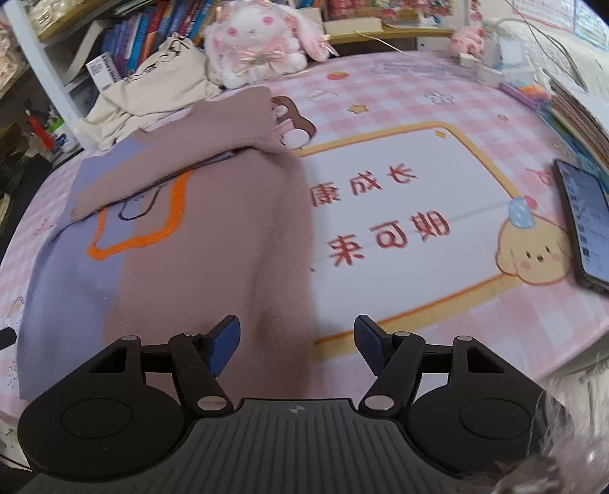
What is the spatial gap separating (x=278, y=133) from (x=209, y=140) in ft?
0.279

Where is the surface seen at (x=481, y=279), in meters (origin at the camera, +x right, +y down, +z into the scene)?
(0.132, 0.018, 0.170)

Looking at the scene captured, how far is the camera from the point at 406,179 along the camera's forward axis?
0.238 meters

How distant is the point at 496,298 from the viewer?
0.160 meters

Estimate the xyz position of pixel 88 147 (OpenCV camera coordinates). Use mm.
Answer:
(-499, -257, 516)

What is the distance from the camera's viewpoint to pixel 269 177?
0.861 feet

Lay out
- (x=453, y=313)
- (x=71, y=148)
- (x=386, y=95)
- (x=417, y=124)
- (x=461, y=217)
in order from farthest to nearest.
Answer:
(x=71, y=148), (x=386, y=95), (x=417, y=124), (x=461, y=217), (x=453, y=313)

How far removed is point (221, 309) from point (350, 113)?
0.278 metres

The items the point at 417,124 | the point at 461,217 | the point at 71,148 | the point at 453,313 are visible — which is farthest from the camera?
the point at 71,148

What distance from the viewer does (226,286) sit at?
0.673 ft

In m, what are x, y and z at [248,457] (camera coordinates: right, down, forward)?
(-0.008, 0.037, 0.041)

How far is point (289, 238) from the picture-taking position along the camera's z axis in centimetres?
21.6

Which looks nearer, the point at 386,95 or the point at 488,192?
the point at 488,192

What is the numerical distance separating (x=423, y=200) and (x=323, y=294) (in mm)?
119

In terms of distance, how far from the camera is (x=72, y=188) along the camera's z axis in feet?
1.179

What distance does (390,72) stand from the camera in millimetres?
387

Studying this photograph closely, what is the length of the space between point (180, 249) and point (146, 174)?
0.151 m

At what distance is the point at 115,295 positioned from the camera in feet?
0.726

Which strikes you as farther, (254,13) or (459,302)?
(254,13)

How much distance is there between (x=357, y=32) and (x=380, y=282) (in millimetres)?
548

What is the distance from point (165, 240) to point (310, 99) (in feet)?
0.918

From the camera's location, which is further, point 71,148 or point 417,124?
point 71,148

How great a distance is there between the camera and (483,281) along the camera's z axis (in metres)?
0.170
